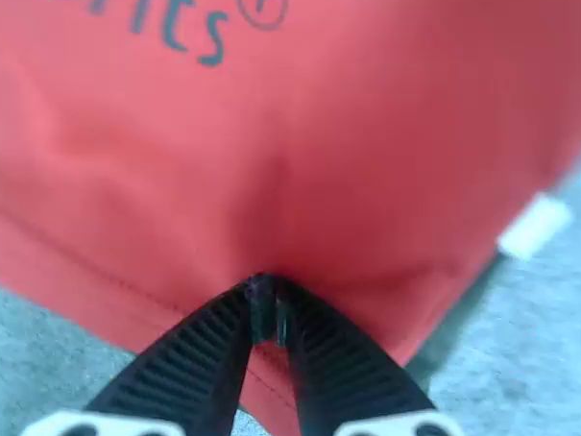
The camera is separated from the spot at pixel (478, 429) by 229 millimeters.
Looking through the camera, the spot at pixel (545, 214) is about 186 millimeters away.
From where the picture was taken, the spot at pixel (81, 122) is about 160 millimeters away.
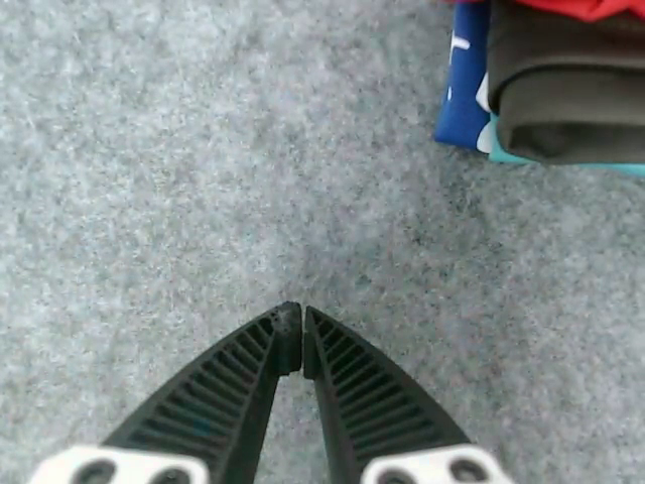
The camera is separated from the spot at pixel (552, 241) by 137 millimeters.
Looking through the camera, the spot at pixel (515, 199) is about 139 millimeters away.
From where the picture was taken, the spot at pixel (318, 119) is about 143 millimeters away.
